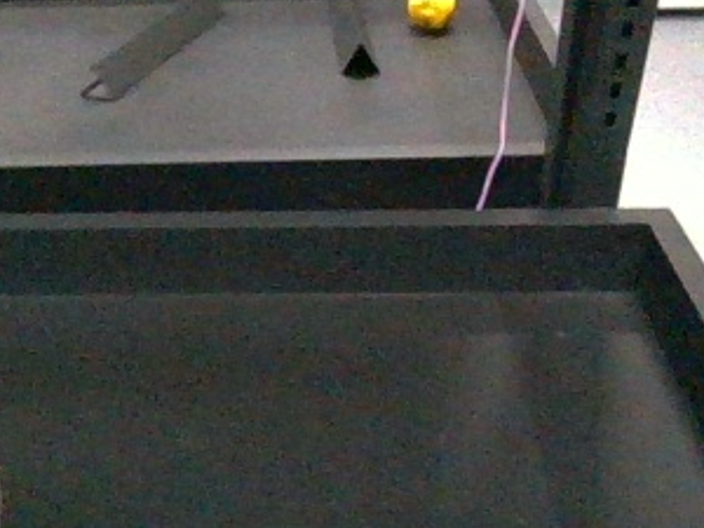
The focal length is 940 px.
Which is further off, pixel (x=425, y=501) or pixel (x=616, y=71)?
Pixel (x=616, y=71)
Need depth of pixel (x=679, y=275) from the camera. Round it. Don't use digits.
Thirty inches
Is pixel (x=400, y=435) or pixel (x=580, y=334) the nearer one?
Pixel (x=400, y=435)
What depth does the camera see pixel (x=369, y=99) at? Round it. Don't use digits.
Forty-seven inches
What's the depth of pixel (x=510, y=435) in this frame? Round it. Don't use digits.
Twenty-seven inches
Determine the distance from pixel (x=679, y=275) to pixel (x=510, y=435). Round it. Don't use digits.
Eight inches
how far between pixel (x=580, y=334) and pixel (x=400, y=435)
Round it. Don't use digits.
Eight inches
